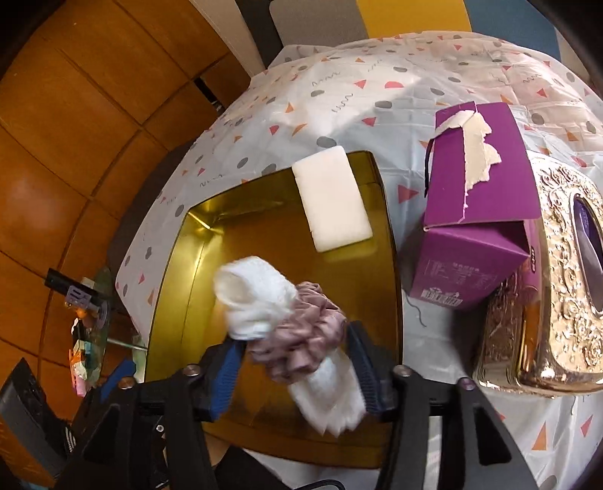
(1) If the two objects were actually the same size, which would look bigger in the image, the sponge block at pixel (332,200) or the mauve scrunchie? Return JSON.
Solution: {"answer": "the mauve scrunchie"}
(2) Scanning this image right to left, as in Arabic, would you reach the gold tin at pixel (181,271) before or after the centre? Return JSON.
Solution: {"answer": "after"}
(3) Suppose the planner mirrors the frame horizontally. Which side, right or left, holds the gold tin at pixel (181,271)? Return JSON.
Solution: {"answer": "right"}
